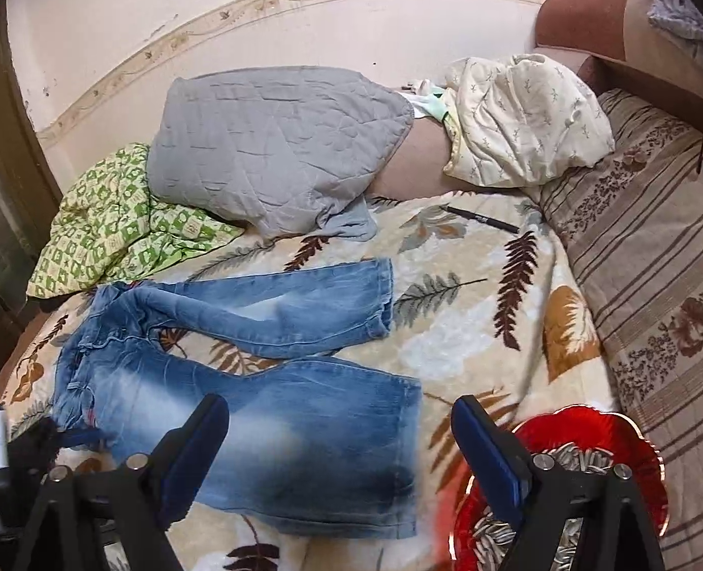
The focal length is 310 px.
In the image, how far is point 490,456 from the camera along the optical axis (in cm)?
7.5

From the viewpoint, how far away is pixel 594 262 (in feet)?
1.101

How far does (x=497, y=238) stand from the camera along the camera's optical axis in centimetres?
46.7

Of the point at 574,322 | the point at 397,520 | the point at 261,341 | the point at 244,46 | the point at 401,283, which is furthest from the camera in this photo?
the point at 244,46

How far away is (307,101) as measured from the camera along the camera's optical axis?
0.505 meters

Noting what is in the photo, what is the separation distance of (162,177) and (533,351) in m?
0.765

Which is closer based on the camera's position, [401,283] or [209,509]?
[209,509]

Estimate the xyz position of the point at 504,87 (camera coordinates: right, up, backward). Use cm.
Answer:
(29.7, 38.6, -46.0)

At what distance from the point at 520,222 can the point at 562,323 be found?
10.21 inches

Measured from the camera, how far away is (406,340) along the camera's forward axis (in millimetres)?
354

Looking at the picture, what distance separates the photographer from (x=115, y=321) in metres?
0.417

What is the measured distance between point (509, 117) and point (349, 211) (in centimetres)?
37.2

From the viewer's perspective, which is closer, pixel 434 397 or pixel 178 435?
pixel 178 435

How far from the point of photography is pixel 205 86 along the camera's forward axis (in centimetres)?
57.4

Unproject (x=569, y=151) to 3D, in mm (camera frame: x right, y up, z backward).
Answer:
(371, 234, -399)

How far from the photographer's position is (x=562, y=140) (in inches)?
16.05

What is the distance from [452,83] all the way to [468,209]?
32.5 cm

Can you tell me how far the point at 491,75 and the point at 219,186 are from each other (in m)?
0.592

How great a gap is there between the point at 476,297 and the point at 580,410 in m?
0.206

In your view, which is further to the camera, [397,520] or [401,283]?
[401,283]

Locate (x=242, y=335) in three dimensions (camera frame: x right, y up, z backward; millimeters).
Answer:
(-141, -64, -382)

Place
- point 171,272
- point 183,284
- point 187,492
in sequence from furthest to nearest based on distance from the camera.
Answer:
point 171,272, point 183,284, point 187,492

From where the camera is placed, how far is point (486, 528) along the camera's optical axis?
172mm
